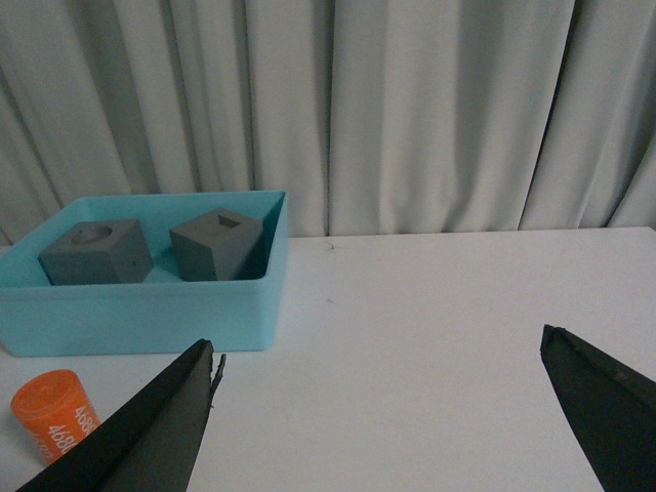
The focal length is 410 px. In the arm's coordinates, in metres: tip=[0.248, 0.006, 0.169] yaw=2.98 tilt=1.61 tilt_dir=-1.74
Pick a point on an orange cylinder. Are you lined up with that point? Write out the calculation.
Orange cylinder: at (53, 409)
Spot straight below the gripper: below the image
Gap right in the image ≈ -0.223 m
Gap up in the image ≈ 0.139 m
Image right, in the arm's axes = (cos(yaw), sin(yaw)) = (cos(2.98), sin(2.98)) = (-0.987, 0.161)
Image up, in the arm's axes = (-sin(yaw), cos(yaw)) = (-0.161, -0.987)
Move = gap right × image right + gap up × image up = -0.223 × (-0.987, 0.161) + 0.139 × (-0.161, -0.987) = (0.198, -0.173) m
Goal = tip + move = (0.248, 0.006) + (0.198, -0.173) = (0.446, -0.167) m
Length of the move = √(0.198² + (-0.173)²) = 0.263 m
Lined up (within 0.02 m)? 0.263 ≥ 0.02, so no
